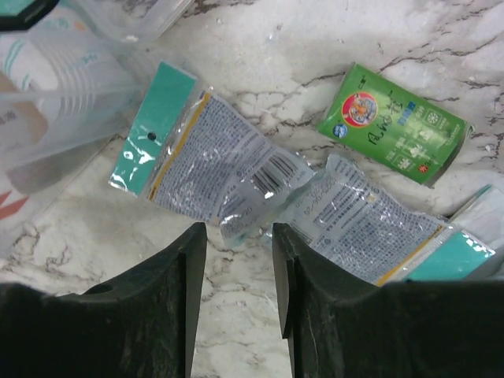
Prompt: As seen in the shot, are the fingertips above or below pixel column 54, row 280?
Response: above

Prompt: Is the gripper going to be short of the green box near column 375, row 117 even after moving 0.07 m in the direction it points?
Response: no

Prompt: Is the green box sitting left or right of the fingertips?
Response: right

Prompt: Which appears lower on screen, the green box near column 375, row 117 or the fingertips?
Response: the fingertips

